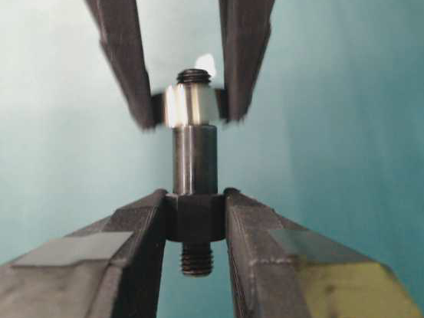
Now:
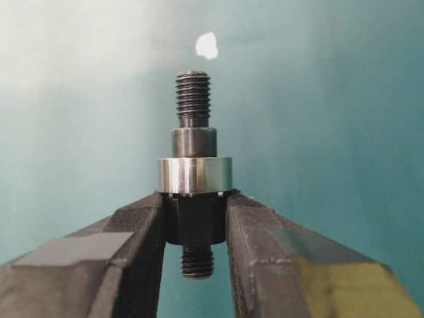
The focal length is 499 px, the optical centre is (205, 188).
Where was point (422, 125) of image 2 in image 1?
[409, 136]
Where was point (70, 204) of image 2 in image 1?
[78, 214]
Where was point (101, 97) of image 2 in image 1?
[108, 114]
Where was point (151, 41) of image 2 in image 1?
[154, 63]
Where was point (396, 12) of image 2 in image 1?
[383, 33]
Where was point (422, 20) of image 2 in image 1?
[407, 39]
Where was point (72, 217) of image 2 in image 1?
[80, 225]
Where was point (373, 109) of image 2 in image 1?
[363, 122]
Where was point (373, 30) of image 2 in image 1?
[361, 49]
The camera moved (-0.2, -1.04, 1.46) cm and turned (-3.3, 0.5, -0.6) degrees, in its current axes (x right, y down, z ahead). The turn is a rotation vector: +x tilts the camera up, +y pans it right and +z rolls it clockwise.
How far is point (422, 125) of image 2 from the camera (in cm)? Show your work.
In image 1: (409, 136)
Lens distortion: small
Without the rotation = (409, 136) rotated by (3.3, -0.5, 0.6) degrees = (406, 109)
Shift in x = 406 - 422 = -16 px
Pixels from centre = 406 - 205 = 201 px
Depth = (focal length × move right - pixels from centre × move ahead) / shift = (499 × (-0.2) - 201 × 1.46) / (-16) = (-99.8 - 293.46) / (-16) = -393.26 / (-16) = 24.6 cm
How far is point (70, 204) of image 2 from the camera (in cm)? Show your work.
In image 1: (78, 214)
Lens distortion: small
Without the rotation = (78, 214) rotated by (3.3, -0.5, 0.6) degrees = (73, 184)
Shift in y = 184 - 204 = -20 px
Pixels from centre = 184 - 188 = -4 px
Depth = (focal length × move down - pixels from centre × move ahead) / shift = (499 × (-1.04) - (-4) × 1.46) / (-20) = (-518.96 - (-5.84)) / (-20) = -513.12 / (-20) = 25.7 cm
